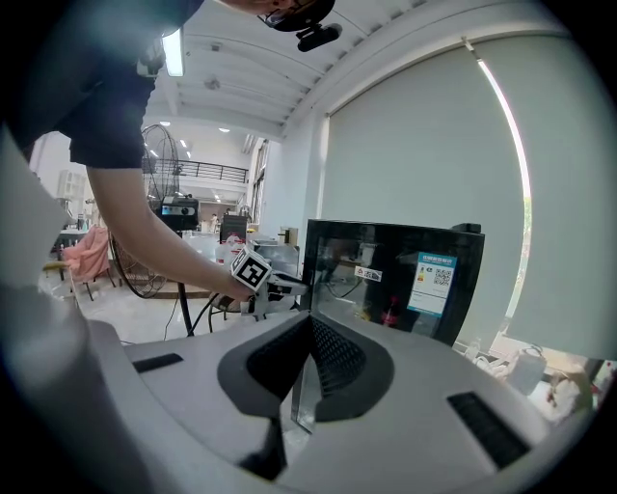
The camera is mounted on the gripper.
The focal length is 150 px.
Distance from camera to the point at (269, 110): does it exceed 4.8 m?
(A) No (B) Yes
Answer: A
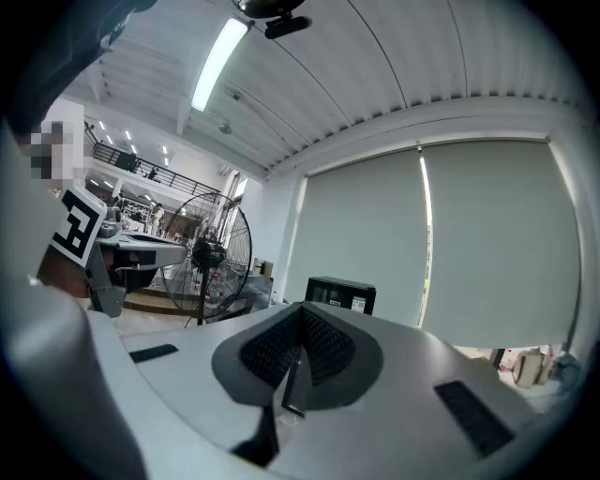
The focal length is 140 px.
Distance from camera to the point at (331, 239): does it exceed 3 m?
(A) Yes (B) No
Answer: B
